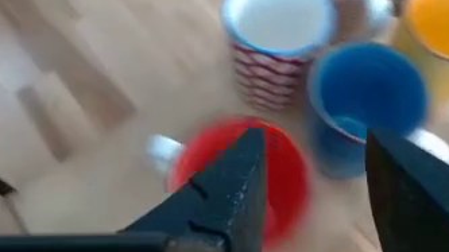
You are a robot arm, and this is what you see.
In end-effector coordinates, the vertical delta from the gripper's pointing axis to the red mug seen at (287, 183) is 11.3 centimeters down.
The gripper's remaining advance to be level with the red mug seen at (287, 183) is 14.3 centimeters.
